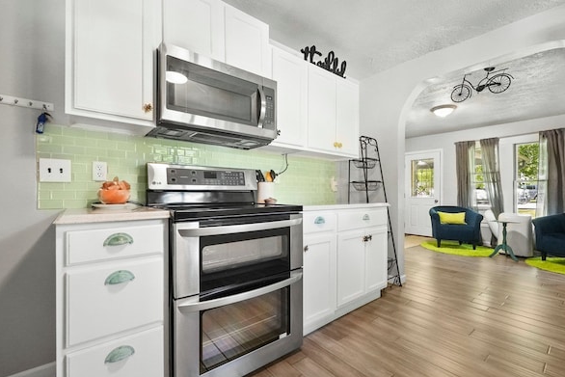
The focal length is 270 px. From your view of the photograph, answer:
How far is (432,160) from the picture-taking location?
6.66 m

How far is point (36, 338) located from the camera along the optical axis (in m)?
1.54

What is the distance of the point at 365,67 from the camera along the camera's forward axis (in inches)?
126

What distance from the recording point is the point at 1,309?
4.81 feet

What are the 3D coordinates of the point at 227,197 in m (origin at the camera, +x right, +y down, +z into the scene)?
(-0.41, 0.07, 2.02)

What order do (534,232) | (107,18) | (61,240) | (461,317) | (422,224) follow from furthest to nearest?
(422,224) > (534,232) > (461,317) > (107,18) > (61,240)

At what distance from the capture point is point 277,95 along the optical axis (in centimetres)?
204

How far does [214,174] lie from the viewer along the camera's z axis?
6.40 feet

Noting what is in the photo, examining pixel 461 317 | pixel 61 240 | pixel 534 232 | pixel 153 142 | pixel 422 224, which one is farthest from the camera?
pixel 422 224

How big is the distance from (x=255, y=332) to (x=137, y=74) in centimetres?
161

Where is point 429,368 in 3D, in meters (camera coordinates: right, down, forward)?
(0.89, 1.09, 1.60)

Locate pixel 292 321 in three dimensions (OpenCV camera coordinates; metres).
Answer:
(0.07, 0.87, 1.74)

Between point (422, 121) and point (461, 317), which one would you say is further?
point (422, 121)

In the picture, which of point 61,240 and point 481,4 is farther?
point 481,4

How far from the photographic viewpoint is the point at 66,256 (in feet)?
3.62

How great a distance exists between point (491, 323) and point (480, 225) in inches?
156

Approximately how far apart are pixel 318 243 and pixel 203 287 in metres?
0.93

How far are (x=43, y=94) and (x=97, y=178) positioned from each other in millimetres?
542

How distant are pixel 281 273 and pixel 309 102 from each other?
4.77ft

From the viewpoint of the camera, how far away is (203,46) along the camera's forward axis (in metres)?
1.71

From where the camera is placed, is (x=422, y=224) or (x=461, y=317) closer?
(x=461, y=317)

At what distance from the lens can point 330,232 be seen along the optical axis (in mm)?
2103

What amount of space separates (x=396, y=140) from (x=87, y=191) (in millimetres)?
2957
